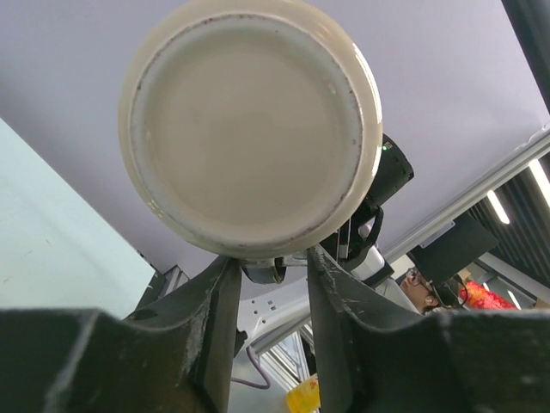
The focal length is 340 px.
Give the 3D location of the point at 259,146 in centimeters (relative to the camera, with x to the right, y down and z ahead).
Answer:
(-0.5, -1.8, 9.9)

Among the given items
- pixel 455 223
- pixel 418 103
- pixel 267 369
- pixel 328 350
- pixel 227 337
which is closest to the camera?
pixel 328 350

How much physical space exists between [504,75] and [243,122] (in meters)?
0.905

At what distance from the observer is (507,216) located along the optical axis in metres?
4.019

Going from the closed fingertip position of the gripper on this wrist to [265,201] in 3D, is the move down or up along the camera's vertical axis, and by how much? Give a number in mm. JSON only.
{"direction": "up", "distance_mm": 20}

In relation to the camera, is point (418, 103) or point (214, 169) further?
point (418, 103)

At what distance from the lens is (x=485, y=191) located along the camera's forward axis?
83.6cm

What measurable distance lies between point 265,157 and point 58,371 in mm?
76

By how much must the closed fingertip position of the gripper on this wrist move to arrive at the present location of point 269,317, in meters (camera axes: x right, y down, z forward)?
(-0.011, 0.149, 0.364)

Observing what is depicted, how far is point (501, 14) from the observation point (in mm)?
726

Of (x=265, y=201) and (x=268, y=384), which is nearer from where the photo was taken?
(x=265, y=201)

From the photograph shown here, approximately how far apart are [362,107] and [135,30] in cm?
70.0

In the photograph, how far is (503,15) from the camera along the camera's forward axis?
2.387 feet

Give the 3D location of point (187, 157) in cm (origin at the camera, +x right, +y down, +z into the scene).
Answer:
(-2.7, -1.5, 10.1)

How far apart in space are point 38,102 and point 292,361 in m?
0.940

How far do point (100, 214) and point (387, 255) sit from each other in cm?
68.7

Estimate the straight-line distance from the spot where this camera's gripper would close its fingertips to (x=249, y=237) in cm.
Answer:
4.6

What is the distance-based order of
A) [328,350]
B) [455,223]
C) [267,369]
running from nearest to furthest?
[328,350] → [267,369] → [455,223]

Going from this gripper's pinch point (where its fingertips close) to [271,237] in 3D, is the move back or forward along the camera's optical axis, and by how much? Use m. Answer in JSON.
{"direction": "back", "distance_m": 0.044}

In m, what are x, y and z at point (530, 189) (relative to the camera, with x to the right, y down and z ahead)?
(2.687, -0.207, 3.532)

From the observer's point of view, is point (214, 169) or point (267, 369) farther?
point (267, 369)

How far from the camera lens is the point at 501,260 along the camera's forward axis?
4.396 meters

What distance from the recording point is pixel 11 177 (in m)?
0.527

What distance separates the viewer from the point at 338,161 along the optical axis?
100 mm

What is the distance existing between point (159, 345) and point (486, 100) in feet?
3.058

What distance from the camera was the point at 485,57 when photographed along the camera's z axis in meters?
0.750

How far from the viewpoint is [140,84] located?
0.093 metres
